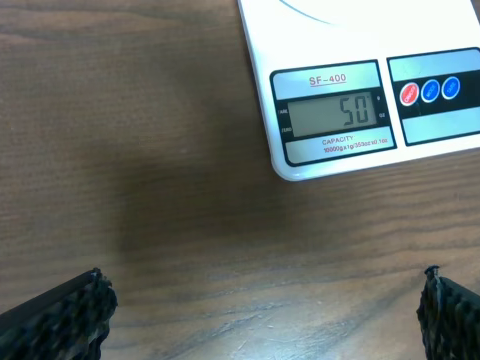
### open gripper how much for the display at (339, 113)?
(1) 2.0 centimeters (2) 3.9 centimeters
(1) 2.0 centimeters

